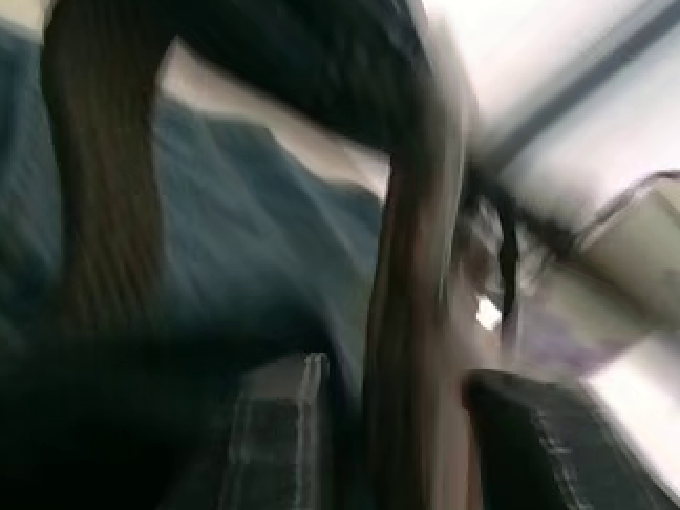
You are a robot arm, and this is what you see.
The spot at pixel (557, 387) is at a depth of 8.7 cm.
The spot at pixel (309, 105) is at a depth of 12.3 cm.
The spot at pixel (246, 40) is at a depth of 12.3 cm.
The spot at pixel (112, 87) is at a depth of 14.1 cm.
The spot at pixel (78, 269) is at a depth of 15.0 cm.
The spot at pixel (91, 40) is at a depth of 13.6 cm.
